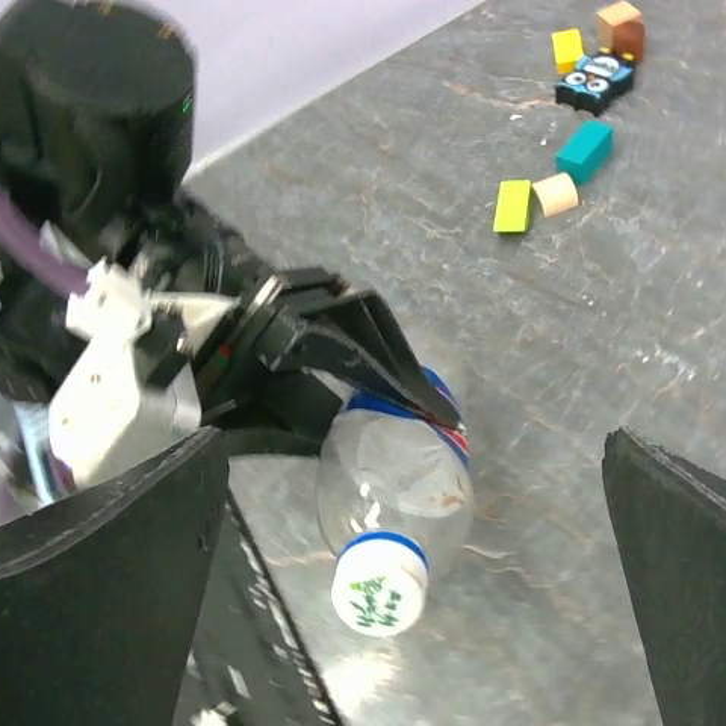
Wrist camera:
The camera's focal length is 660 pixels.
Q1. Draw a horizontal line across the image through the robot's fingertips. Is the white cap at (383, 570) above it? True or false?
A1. false

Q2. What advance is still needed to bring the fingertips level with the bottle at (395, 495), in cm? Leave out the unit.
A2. 3

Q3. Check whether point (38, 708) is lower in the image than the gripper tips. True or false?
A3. true

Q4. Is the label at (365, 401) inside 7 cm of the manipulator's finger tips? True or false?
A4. false

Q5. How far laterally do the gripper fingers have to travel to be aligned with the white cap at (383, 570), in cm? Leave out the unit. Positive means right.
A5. -1

